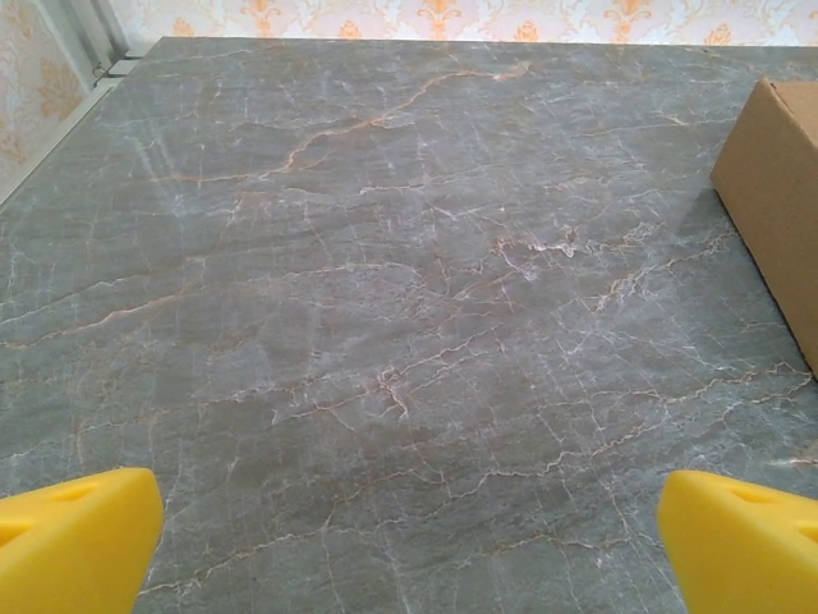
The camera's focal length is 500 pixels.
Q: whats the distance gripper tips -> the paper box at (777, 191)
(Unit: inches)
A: approximately 8.5 inches
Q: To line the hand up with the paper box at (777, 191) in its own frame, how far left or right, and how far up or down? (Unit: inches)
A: right 6.2 inches, then up 0.9 inches
